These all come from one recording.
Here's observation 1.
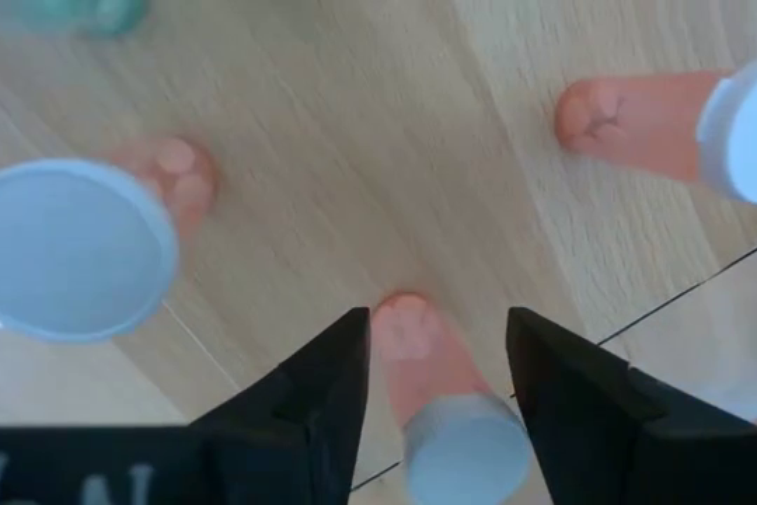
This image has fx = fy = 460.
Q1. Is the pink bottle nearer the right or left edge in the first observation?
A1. right

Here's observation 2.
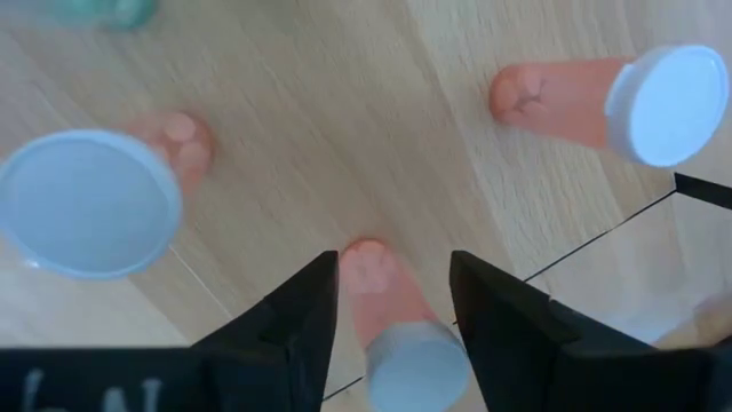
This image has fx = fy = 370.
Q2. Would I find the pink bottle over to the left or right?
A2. right

